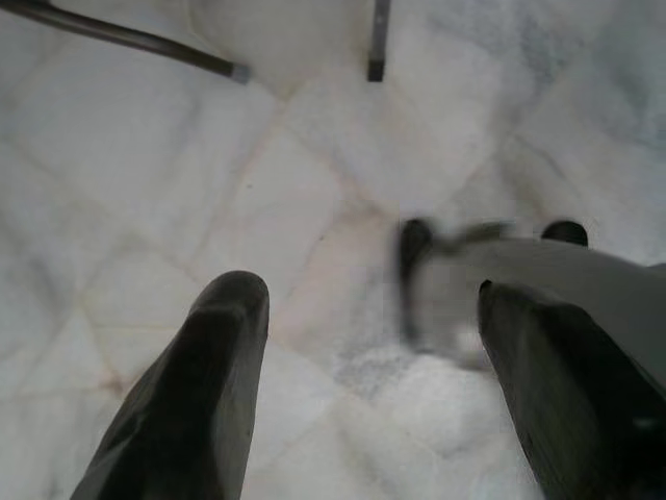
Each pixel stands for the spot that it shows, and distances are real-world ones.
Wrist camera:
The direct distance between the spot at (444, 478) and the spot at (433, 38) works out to 0.67 m.
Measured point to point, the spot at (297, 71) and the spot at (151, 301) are 0.41 m apart.
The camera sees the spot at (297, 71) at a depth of 0.60 m.
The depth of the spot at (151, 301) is 0.66 m.
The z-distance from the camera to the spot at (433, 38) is 0.59 m.
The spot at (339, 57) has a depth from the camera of 0.60 m.
